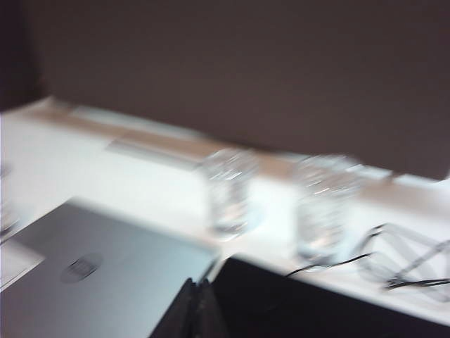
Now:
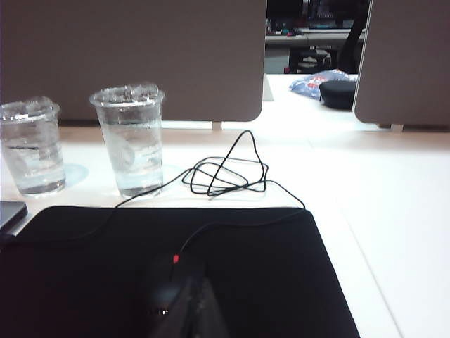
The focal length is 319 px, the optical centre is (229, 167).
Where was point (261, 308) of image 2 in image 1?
out of view
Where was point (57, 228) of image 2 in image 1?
[243, 282]
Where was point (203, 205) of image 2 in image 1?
[379, 295]
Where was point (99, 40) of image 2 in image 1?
[289, 82]
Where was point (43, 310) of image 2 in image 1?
out of view
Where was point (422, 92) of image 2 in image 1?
out of view
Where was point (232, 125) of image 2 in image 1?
[408, 179]
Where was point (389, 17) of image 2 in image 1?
out of view
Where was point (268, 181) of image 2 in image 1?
out of view
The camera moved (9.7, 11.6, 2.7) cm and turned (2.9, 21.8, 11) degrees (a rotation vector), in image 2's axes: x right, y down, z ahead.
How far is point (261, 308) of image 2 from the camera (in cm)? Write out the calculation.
Same point in image 1: out of view, so can't triangulate
Estimated depth ≈ 28.5 cm
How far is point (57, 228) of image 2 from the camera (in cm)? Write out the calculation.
Same point in image 1: (243, 282)
Lens distortion: small
Without the rotation = (243, 282) rotated by (-2.9, -21.8, -11) degrees = (143, 313)
Parallax in x = 143 - 57 = 86 px
Pixels from centre = 143 - 229 = -86 px
Depth = (focal length * move right - pixels from centre * move ahead) / parallax = (319 * 9.7 - (-86) * 2.7) / 86 = (3094.3 - (-232.2)) / 86 = 3326.5 / 86 = 38.7 cm
